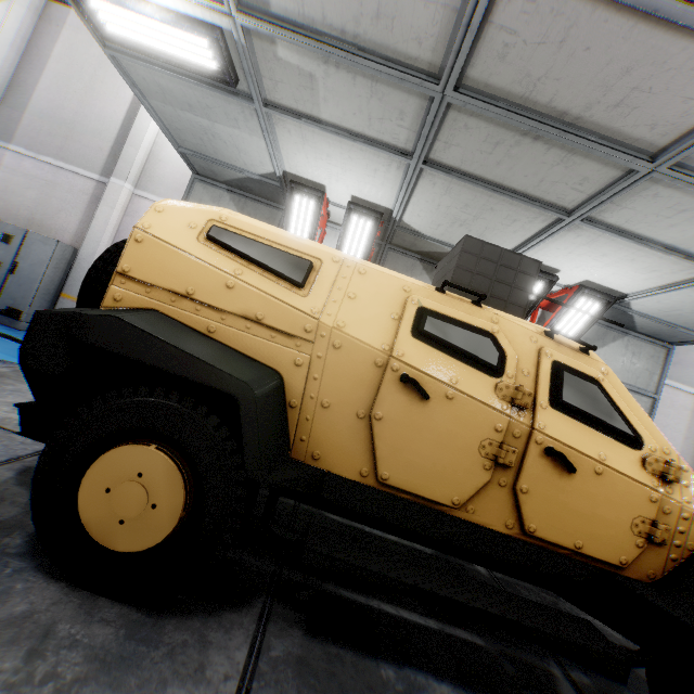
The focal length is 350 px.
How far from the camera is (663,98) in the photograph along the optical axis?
2.57 meters

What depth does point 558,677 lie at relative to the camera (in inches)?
86.5

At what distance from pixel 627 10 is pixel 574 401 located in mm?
2442

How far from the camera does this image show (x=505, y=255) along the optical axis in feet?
8.71

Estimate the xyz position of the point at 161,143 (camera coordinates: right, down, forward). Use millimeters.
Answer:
(-4715, -5154, 8797)

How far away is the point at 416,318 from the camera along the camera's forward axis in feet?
6.84

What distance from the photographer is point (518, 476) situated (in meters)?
1.95

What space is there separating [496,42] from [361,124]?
5.40ft

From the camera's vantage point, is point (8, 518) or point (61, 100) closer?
point (8, 518)

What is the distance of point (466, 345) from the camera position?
205 cm

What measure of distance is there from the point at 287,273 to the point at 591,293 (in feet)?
18.4

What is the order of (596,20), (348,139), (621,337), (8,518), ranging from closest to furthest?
(8,518) < (596,20) < (348,139) < (621,337)

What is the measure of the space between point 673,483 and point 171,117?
6919mm

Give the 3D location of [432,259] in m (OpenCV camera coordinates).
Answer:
(1.66, -1.70, 6.77)

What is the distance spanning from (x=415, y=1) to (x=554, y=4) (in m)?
0.93

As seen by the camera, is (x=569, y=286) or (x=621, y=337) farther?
(x=621, y=337)

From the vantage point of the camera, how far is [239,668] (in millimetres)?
1505

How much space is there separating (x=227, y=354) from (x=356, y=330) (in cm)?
72

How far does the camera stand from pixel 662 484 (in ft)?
6.59

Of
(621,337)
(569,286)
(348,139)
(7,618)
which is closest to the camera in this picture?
(7,618)

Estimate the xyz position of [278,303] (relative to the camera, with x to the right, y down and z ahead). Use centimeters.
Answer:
(-39, -25, 198)

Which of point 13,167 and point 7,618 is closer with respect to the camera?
point 7,618

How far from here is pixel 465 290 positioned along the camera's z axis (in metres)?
2.18
